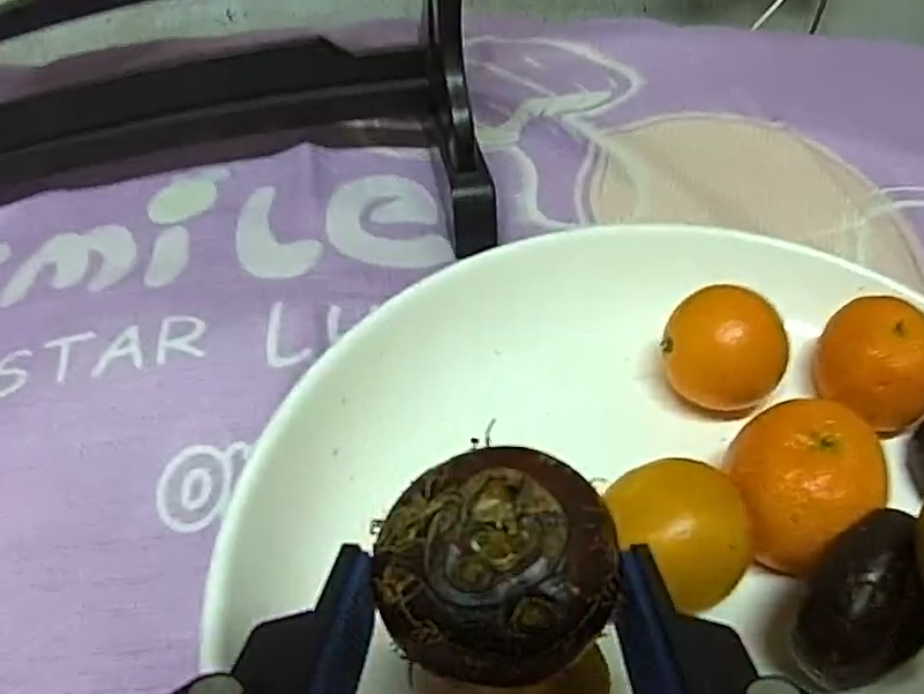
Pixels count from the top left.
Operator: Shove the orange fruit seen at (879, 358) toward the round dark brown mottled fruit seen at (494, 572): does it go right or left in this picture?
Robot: left
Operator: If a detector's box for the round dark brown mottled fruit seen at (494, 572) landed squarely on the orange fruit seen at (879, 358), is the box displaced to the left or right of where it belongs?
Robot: right
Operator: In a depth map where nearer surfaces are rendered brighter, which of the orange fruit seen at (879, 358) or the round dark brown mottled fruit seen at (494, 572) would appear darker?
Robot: the orange fruit
